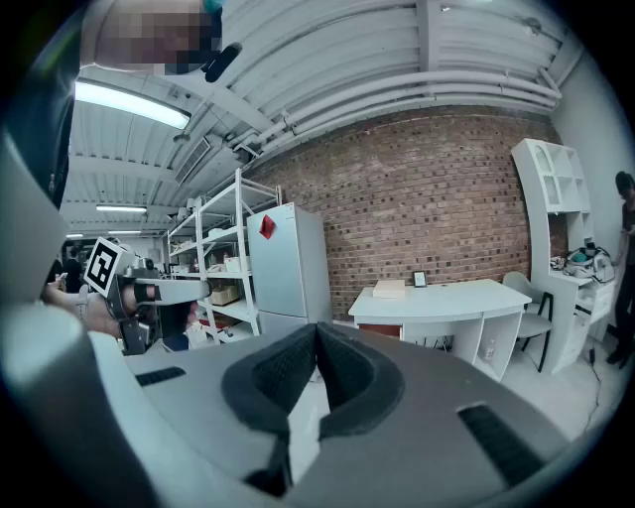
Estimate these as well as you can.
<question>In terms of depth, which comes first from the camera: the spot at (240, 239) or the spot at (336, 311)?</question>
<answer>The spot at (240, 239) is the nearer one.</answer>
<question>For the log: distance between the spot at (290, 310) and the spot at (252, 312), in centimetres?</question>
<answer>roughly 41cm</answer>
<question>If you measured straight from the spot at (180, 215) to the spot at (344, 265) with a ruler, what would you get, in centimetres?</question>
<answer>That's roughly 292cm.</answer>
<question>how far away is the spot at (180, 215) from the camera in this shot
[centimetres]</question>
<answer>It's roughly 210cm from the lens.</answer>
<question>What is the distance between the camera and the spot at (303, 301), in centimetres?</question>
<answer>103cm.</answer>
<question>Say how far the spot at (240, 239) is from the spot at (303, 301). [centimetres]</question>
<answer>Looks like 74cm.</answer>
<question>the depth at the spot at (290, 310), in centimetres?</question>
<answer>108cm from the camera.</answer>
